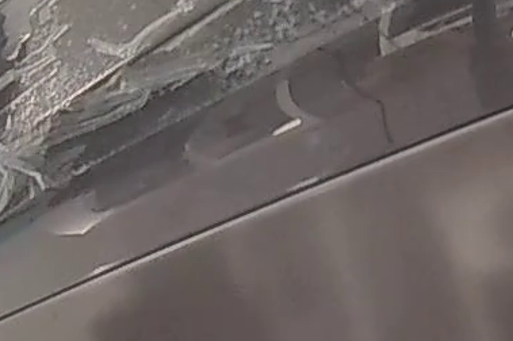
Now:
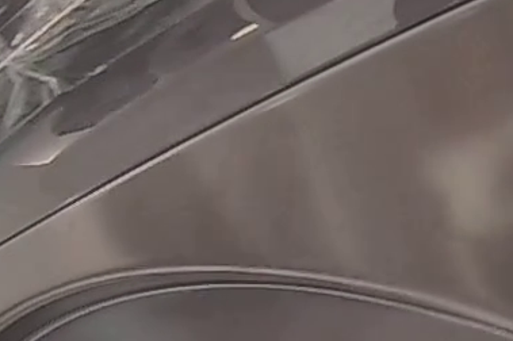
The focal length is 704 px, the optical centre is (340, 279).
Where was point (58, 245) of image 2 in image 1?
[44, 330]
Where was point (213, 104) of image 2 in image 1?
[189, 216]
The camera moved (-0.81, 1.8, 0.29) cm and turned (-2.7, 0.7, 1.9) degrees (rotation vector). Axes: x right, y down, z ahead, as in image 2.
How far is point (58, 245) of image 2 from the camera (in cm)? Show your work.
Match in image 1: (44, 330)
Lens distortion: too large to triangulate
Depth: about 18.4 cm
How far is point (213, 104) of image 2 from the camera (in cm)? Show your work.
Match in image 1: (189, 216)
Lens distortion: small
Without the rotation = (189, 216) rotated by (2.7, -0.7, -1.9) degrees = (177, 187)
Disparity in y = 187 - 104 = 83 px
Pixels from centre = 187 - 279 = -92 px
Depth = (focal length * move down - pixels from centre * move ahead) / disparity = (704 * 1.8 - (-92) * 0.29) / 83 = (1267.2 - (-26.68)) / 83 = 1293.88 / 83 = 15.6 cm
